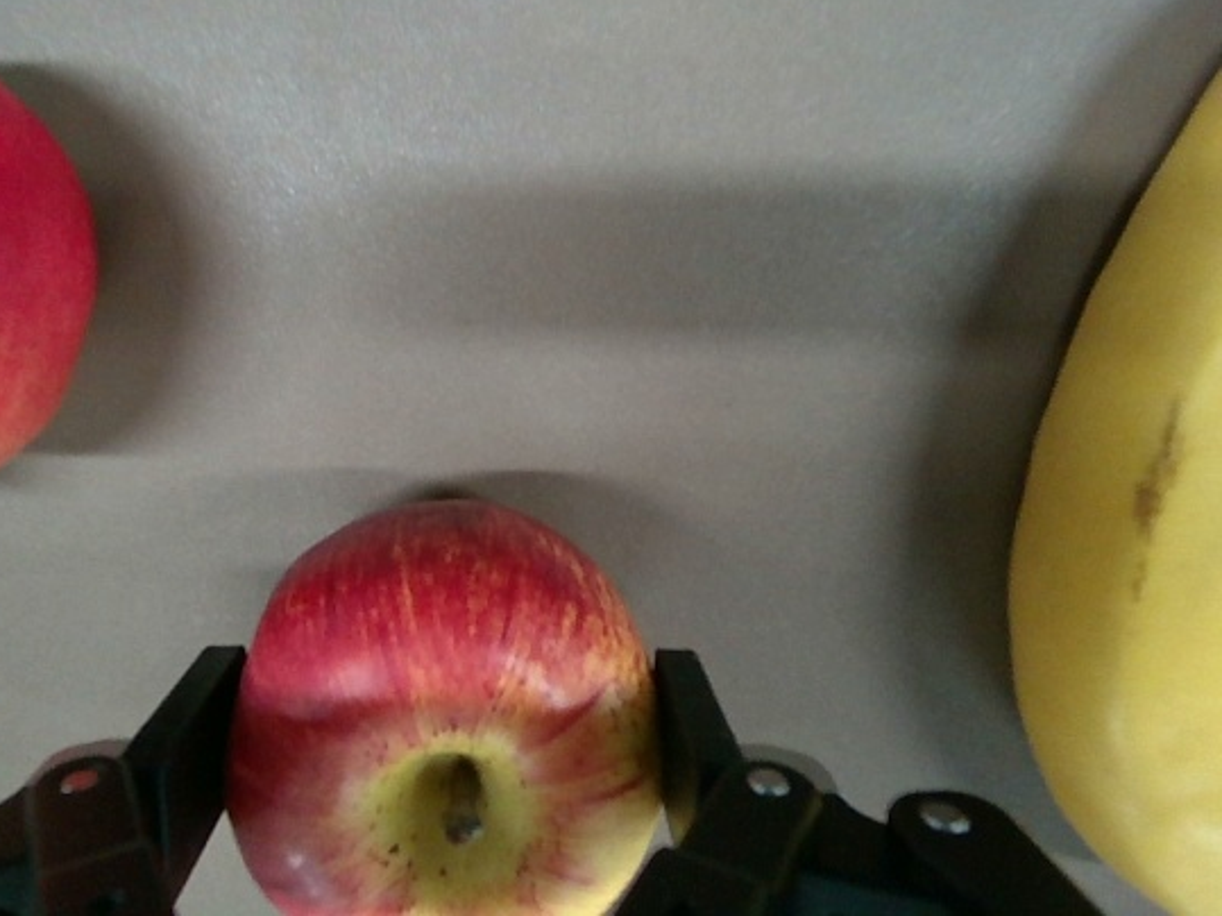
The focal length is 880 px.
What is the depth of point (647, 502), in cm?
18.3
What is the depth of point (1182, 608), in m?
0.142
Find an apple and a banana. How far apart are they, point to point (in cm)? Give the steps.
Apple: at (443, 740), depth ≈ 13.1 cm
Banana: at (1118, 524), depth ≈ 14.5 cm
Gap across the image ≈ 11.5 cm
Depth gap = 14.5 - 13.1 = 1.4 cm
Straight-line distance = √(gap across the image² + depth gap²) = √(11.5² + 1.4²) = 11.6 cm
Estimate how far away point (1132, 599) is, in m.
0.144
